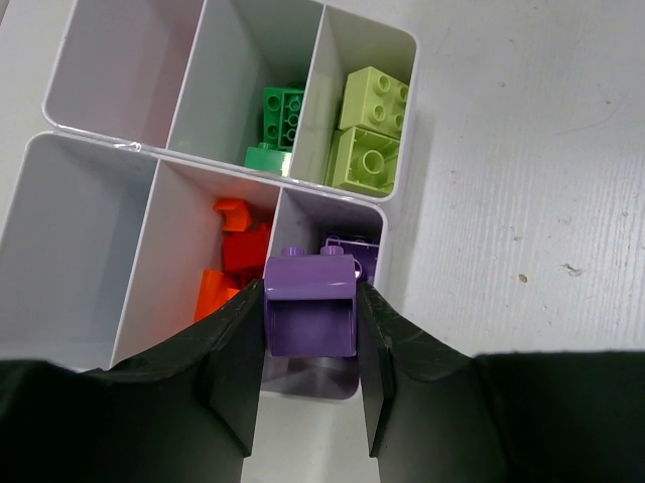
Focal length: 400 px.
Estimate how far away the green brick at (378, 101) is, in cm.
22.2
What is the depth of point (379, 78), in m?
0.21
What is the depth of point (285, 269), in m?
0.14
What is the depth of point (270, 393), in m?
0.17
